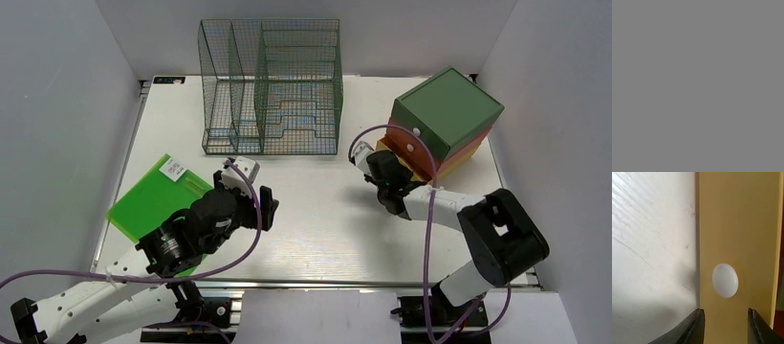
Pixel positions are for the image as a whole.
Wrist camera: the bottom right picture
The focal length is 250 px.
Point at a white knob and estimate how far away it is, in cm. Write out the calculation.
Position in the image: (724, 280)
Edges: (725, 263), (725, 298)
Size in pixels = 298 - 263 = 35 px
Actual size ≈ 2.3 cm
Depth = focal length · actual size / size in pixels = 250 · 2.3 / 35 = 16.4 cm
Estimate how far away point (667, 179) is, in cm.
15.6
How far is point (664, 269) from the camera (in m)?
0.170
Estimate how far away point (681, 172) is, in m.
0.161
